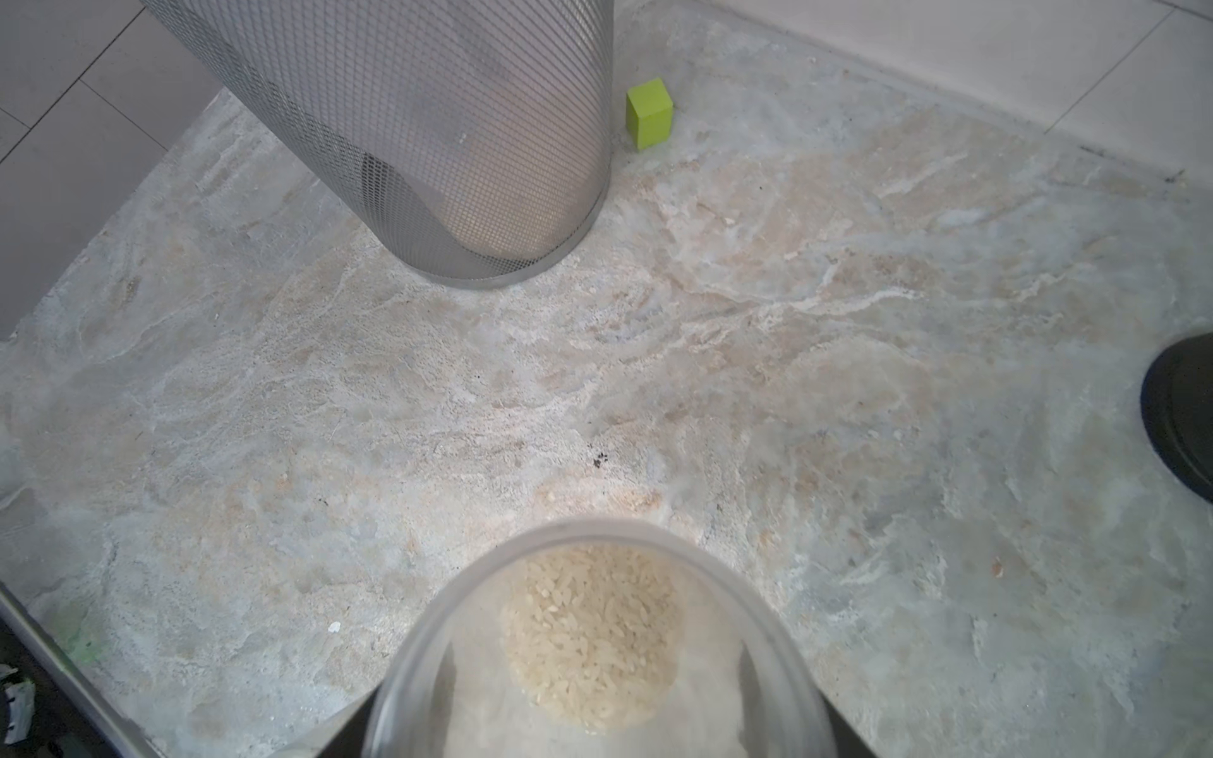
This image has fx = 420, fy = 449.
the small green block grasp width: 40 mm
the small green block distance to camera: 348 mm
